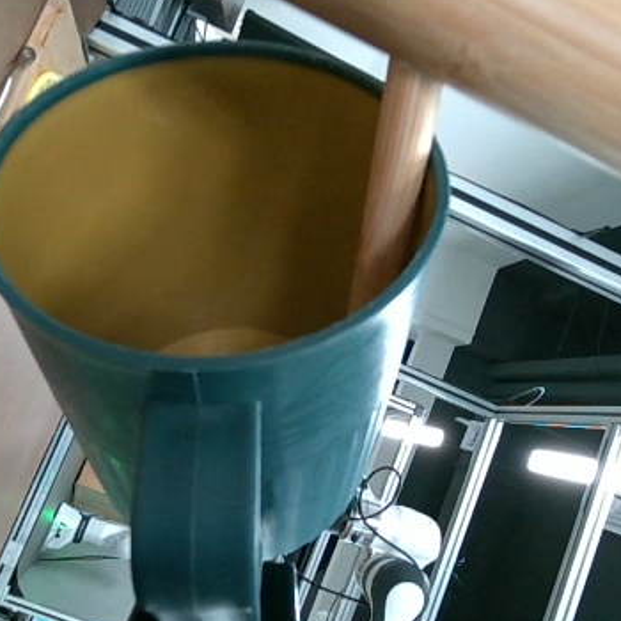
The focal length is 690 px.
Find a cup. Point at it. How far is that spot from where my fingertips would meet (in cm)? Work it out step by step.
Where the fingertips would meet: at (221, 597), depth ≈ 16.4 cm
Cup: at (165, 206), depth ≈ 15.6 cm
Ahead = object depth - fingertip depth = 15.6 - 16.4 = -0.8 cm
Right of the fingertips ≈ -1.2 cm
Down from the fingertips ≈ -9.2 cm
Straight-line distance = √(ahead² + right² + down²) = √((-0.8)² + (-1.2)² + (-9.2)²) = 9.3 cm
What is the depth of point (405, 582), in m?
1.125
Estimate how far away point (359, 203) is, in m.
0.146
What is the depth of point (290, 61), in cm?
13.3
